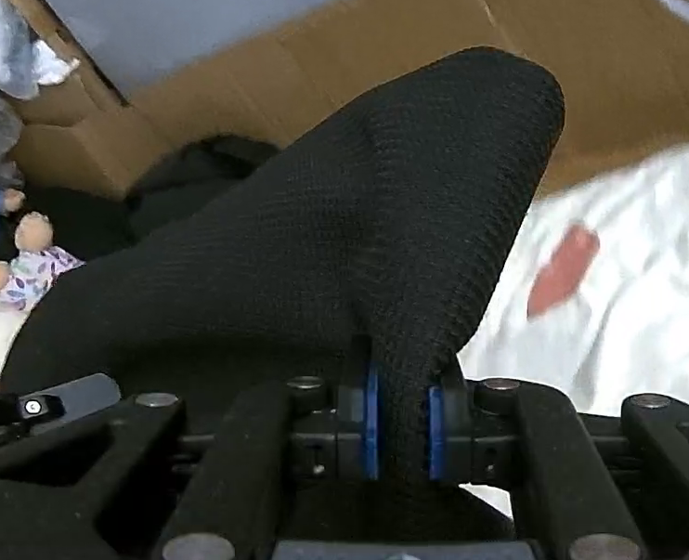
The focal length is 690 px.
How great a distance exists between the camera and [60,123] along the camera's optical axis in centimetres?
88.8

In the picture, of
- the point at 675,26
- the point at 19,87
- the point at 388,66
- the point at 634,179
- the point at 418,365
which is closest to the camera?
the point at 418,365

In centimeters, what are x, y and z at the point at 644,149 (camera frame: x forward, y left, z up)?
(53.3, -25.2, 10.6)

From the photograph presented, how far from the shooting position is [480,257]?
0.12 m

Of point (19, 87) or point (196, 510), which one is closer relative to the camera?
point (196, 510)

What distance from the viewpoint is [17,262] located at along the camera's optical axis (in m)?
0.96

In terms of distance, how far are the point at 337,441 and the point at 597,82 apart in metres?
0.49

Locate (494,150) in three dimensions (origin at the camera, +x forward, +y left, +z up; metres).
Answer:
(0.134, -0.030, 0.026)

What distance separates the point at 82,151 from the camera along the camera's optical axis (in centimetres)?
89.9

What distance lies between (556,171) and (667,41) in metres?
0.17

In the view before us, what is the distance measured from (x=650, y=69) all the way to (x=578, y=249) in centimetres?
15.2

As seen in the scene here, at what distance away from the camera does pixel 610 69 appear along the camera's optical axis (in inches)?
19.40

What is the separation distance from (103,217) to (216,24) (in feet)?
1.24

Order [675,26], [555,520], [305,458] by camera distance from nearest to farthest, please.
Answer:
[555,520]
[305,458]
[675,26]

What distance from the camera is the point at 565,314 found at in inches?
18.23

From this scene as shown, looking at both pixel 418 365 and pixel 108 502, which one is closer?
pixel 108 502

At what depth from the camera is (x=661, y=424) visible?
0.08 metres

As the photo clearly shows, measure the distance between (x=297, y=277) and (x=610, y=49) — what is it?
42.0cm

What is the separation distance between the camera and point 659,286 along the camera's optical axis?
42.1 cm

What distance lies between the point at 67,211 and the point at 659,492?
1040 mm

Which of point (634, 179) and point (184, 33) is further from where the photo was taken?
point (184, 33)

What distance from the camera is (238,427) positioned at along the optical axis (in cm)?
8.7

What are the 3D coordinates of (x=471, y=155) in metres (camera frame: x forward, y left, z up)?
(0.135, -0.025, 0.025)
